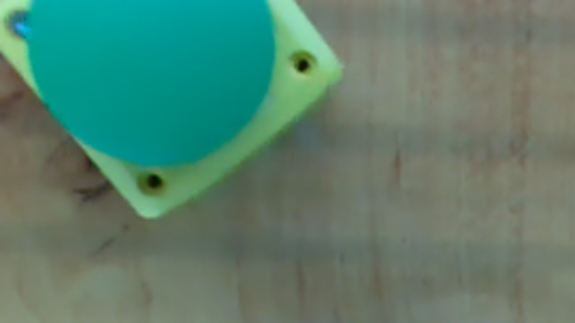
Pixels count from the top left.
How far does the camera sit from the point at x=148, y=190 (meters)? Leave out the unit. 0.272
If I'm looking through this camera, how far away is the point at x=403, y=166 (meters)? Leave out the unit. 0.337
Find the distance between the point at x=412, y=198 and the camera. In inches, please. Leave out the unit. 13.3
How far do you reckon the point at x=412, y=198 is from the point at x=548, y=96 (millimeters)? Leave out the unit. 60
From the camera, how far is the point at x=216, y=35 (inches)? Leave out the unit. 9.7
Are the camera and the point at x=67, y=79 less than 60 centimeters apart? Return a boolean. True
